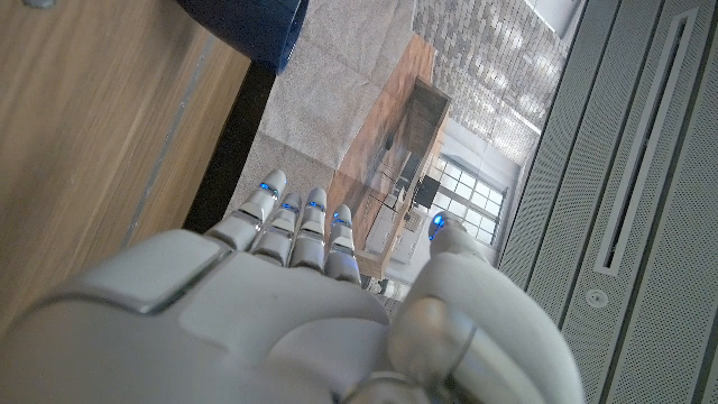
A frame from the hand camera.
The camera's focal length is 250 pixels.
For point (x=190, y=91) versus point (x=560, y=221), closer to the camera is point (x=190, y=91).
The picture puts point (x=489, y=189) at a depth of 76.3 cm.
The scene depth at point (x=594, y=230) is 117.3 cm.
The distance from the camera to point (x=422, y=138) is 67.5 cm.
